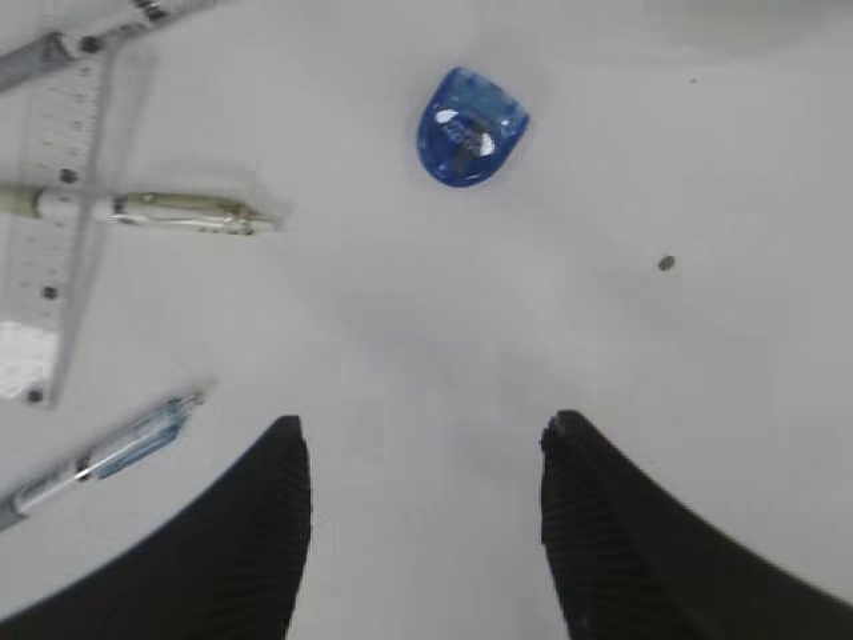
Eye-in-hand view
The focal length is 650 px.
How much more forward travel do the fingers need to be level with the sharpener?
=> Approx. 14.8 centimeters
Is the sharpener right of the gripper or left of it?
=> Right
